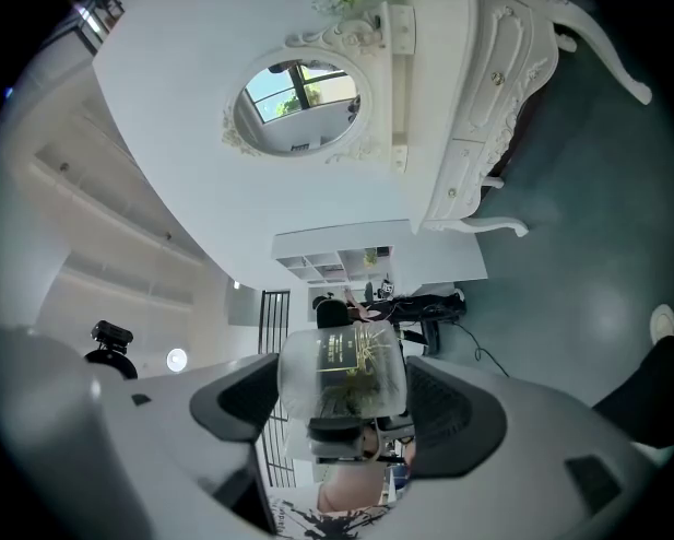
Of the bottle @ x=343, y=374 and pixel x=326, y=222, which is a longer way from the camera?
pixel x=326, y=222
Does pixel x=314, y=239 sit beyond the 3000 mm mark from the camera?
no
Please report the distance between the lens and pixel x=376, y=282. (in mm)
2452 mm
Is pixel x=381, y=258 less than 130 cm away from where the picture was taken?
no
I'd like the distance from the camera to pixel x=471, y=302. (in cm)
133.6 cm
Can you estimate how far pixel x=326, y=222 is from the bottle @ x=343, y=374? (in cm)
141.0 cm
